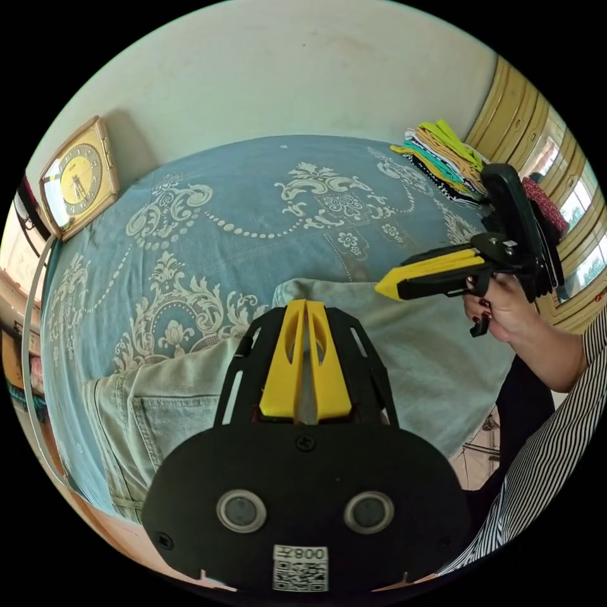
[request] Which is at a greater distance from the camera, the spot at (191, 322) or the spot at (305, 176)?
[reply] the spot at (305, 176)
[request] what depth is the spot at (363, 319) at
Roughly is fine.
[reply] 325 millimeters
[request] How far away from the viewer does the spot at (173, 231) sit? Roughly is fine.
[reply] 397 millimeters
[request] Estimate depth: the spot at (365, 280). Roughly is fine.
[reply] 395 millimeters
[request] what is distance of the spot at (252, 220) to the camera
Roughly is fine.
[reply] 429 millimeters
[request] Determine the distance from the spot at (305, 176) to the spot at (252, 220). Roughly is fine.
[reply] 295 millimeters
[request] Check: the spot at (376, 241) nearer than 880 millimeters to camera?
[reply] yes
